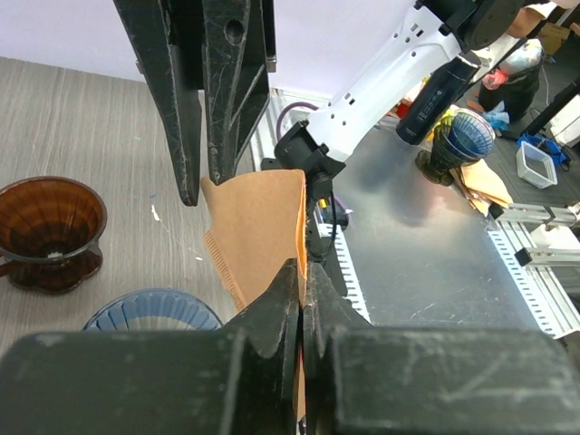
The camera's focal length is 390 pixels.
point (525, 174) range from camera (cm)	265.6
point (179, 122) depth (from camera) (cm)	18.2
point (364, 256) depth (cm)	61.9
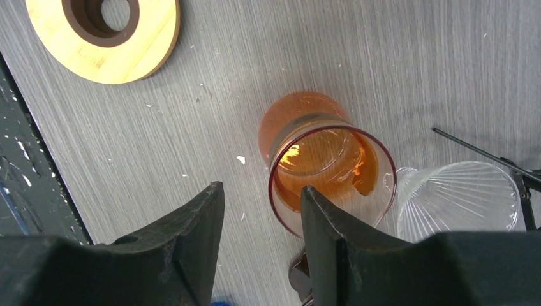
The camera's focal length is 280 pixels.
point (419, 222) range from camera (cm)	27.6
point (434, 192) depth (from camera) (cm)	28.1
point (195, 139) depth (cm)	27.9
